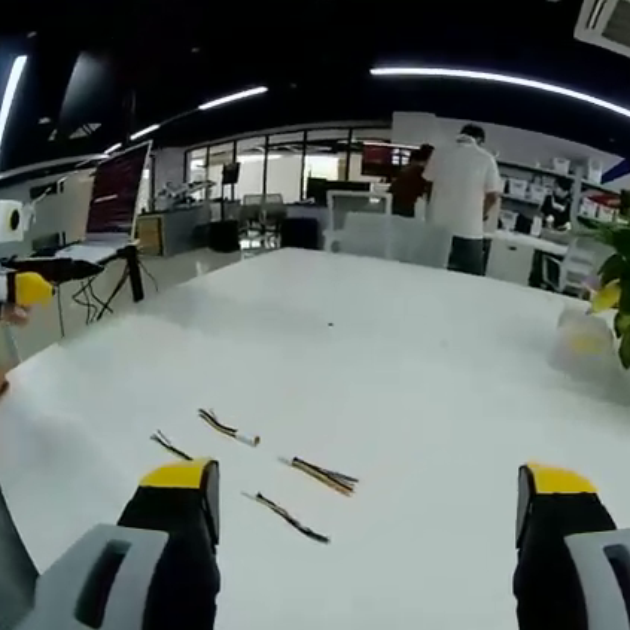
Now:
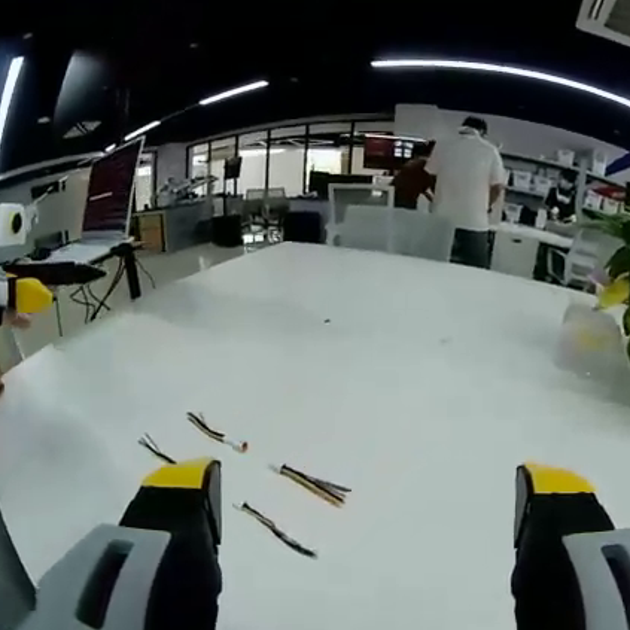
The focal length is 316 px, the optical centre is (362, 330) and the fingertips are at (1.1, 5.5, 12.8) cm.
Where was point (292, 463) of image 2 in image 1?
[303, 456]
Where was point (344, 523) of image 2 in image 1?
[355, 512]
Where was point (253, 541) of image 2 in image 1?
[266, 529]
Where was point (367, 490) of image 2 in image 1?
[373, 483]
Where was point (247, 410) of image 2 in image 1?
[257, 407]
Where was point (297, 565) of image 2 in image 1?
[309, 550]
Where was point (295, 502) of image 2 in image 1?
[307, 492]
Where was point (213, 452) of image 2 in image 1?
[224, 447]
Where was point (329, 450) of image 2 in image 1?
[338, 446]
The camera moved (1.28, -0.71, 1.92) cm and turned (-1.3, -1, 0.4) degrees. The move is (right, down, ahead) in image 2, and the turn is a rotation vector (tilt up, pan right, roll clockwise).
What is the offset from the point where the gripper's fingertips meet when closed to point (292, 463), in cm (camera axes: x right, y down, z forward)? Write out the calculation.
Match in image 1: (303, 456)
Lens distortion: small
Without the rotation = (303, 456) rotated by (1.3, 1, -0.4) degrees = (310, 448)
Shift in x = 310 - 292 = 18 px
Pixels from centre = 310 - 362 = -52 px
Depth = (focal length * move right - pixels from centre * move ahead) / shift = (316 * 1.28 - (-52) * 1.92) / 18 = (404.48 - (-99.84)) / 18 = 504.32 / 18 = 28.0 cm
Right of the camera ~ -6.7 cm
Down from the camera ~ 12.8 cm
Offset = (right, down, depth) - fingertips = (-6.7, 12.8, 28.0) - (1.1, 5.5, 12.8) = (-7.8, 7.3, 15.2) cm
Would closing now pinch that exact spot? no
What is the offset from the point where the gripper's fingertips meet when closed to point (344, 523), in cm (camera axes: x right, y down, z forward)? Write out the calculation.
Match in image 1: (355, 512)
Lens distortion: too large to triangulate
Depth ~ 22.5 cm
Right of the camera ~ -1.4 cm
Down from the camera ~ 15.9 cm
Offset = (right, down, depth) - fingertips = (-1.4, 15.9, 22.5) - (1.1, 5.5, 12.8) = (-2.5, 10.4, 9.7) cm
Would closing now pinch that exact spot? no
